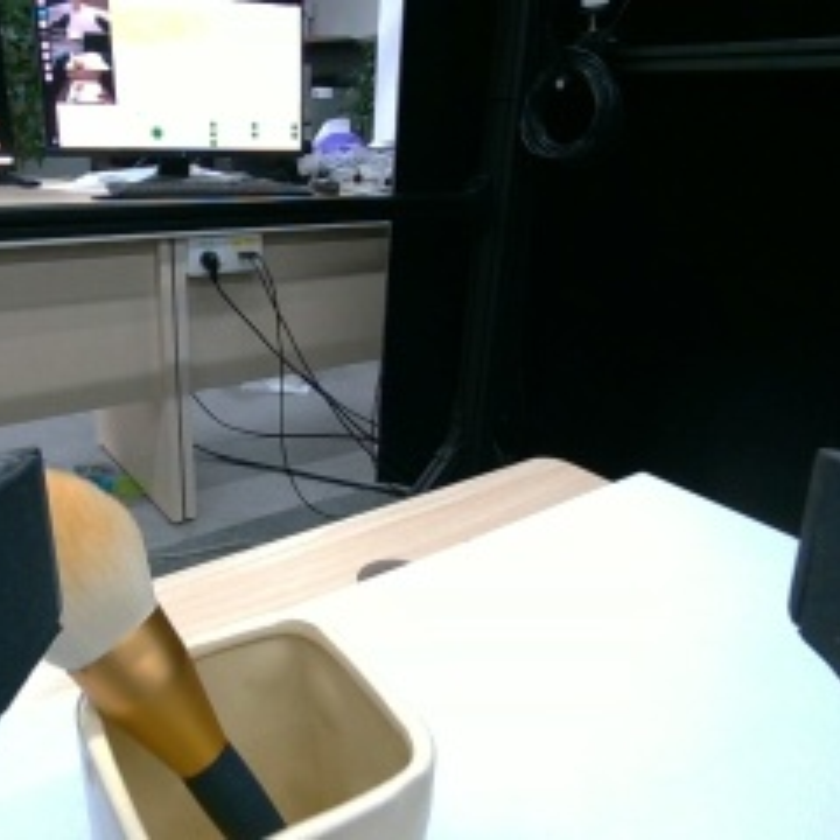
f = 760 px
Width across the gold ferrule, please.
2.3 centimetres
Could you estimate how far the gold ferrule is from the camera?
20.4 centimetres
